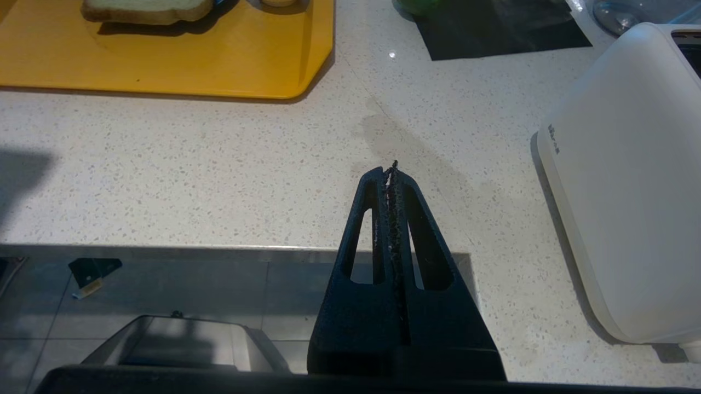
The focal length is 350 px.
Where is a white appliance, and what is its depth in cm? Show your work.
Position in the image: (630, 181)
Edges: (618, 38), (618, 339)
Apparent size = 339 - 38 = 301 px
True size ≈ 24.4 cm
Depth = focal length * true size / apparent size = 350 * 24.4 / 301 = 28.4 cm
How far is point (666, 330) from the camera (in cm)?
24.7
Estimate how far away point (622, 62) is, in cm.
27.4
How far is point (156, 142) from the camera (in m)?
0.365
